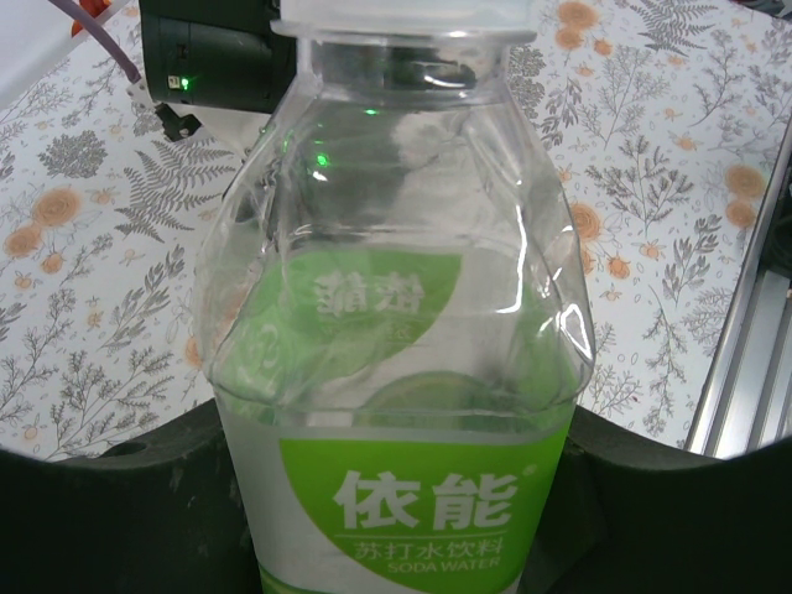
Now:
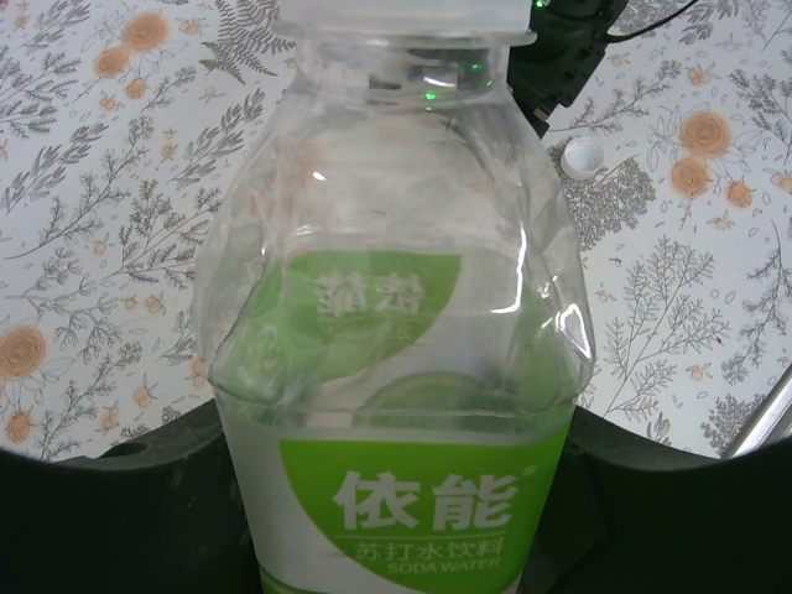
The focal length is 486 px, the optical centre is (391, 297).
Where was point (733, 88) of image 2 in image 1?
[591, 181]
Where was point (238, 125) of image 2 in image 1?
[162, 282]
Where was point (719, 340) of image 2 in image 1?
[635, 399]
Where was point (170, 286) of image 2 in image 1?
hidden
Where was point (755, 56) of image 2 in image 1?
[601, 153]
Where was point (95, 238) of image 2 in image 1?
[25, 423]
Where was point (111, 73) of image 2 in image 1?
[25, 252]
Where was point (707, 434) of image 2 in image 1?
hidden
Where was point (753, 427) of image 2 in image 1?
hidden
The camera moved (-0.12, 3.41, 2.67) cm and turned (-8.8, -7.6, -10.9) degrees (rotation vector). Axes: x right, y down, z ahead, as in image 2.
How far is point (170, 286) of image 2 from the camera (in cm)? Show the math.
In image 1: hidden, so can't triangulate
Estimated depth ≈ 37.4 cm
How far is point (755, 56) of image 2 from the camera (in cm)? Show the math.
In image 1: (601, 153)
Lens distortion: small
Corrected for the turn = (601, 153) rotated by (8.8, 7.6, 10.9) degrees = (732, 109)
Shift in y = 109 - 56 = 53 px
Pixels from centre = 109 - 297 = -188 px
Depth = (focal length × move down - pixels from centre × move ahead) / shift = (486 × 3.41 - (-188) × 2.67) / 53 = (1657.26 - (-501.96)) / 53 = 2159.22 / 53 = 40.7 cm
